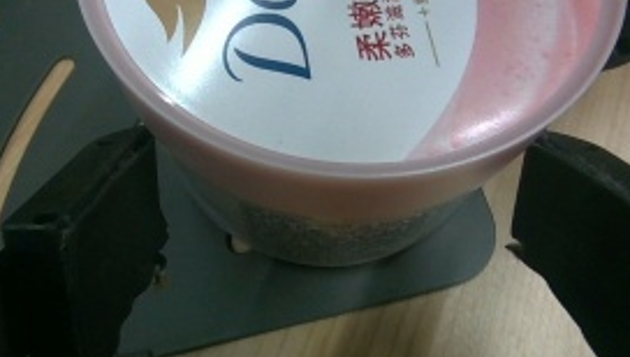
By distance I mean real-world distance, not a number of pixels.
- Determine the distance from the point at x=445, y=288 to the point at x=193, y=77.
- 99 mm
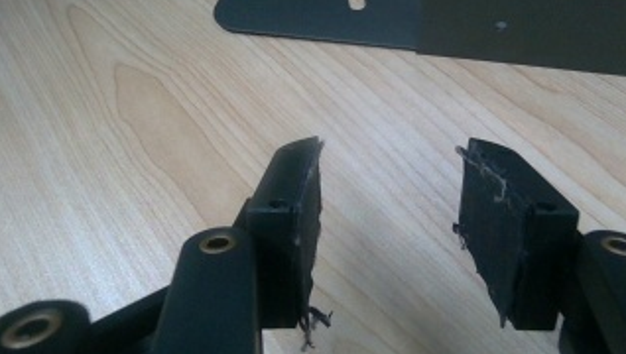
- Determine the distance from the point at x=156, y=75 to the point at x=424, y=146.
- 124 mm
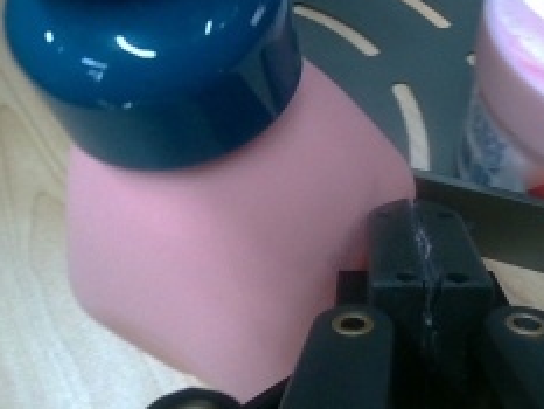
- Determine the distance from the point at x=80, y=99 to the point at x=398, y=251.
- 54 mm
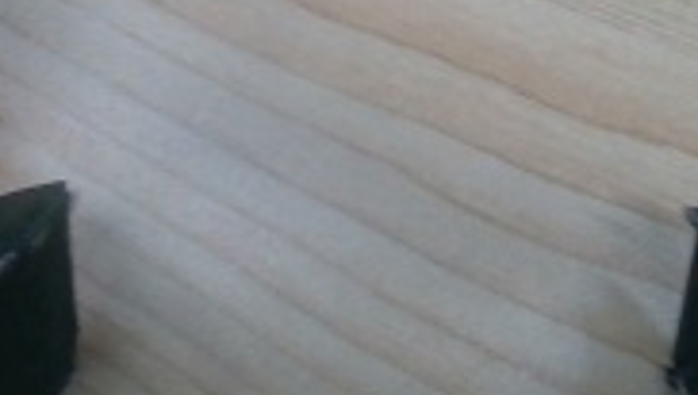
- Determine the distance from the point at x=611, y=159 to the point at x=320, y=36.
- 46 mm
